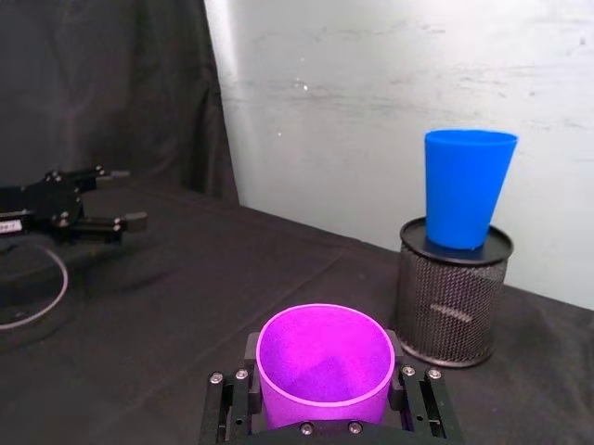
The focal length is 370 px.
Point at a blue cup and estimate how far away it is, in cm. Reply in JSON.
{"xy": [467, 187], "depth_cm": 25.2}
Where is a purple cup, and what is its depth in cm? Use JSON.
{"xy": [325, 364], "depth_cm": 16.8}
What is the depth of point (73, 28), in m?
0.679
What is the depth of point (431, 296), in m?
0.278
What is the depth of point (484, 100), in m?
0.619
